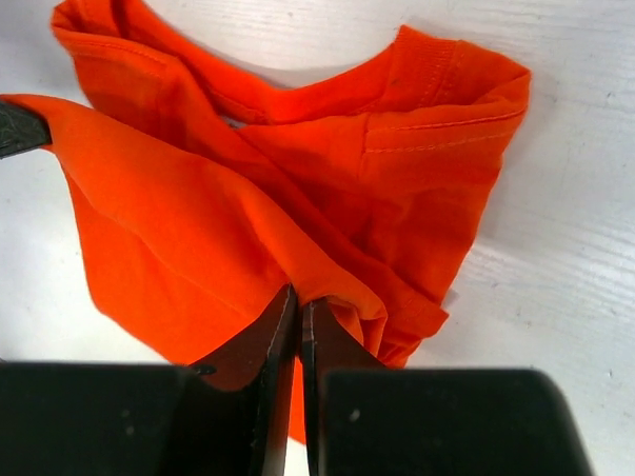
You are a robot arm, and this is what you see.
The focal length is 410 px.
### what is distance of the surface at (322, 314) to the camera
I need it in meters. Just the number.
0.113

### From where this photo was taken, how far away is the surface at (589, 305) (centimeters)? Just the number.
16.7

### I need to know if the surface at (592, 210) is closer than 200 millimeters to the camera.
Yes

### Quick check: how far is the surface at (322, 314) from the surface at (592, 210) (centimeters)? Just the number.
11.6

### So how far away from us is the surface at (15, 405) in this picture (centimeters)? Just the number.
3.2

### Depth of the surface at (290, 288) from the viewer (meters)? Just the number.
0.138

